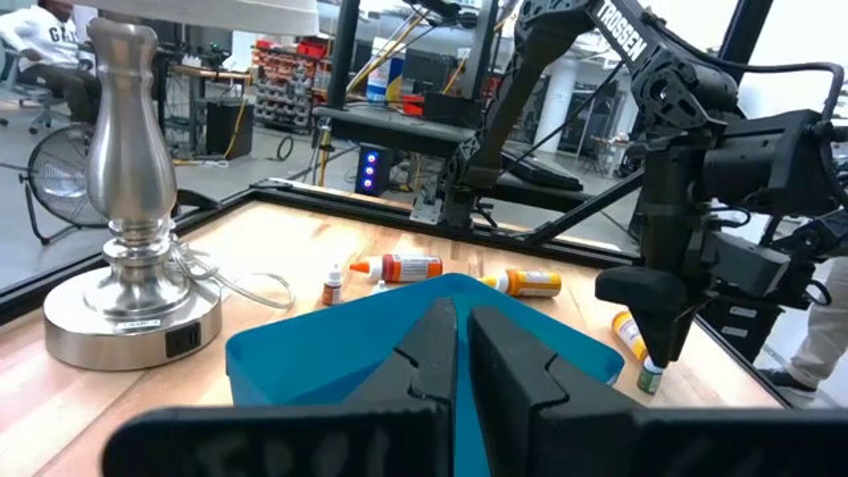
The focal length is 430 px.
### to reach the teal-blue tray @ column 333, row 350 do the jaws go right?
No.

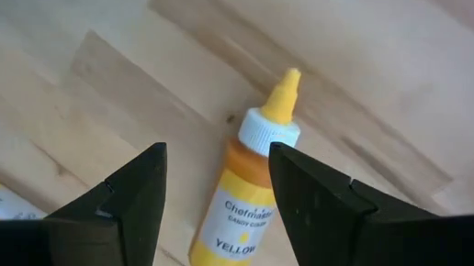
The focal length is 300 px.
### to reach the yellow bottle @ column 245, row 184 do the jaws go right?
Yes.

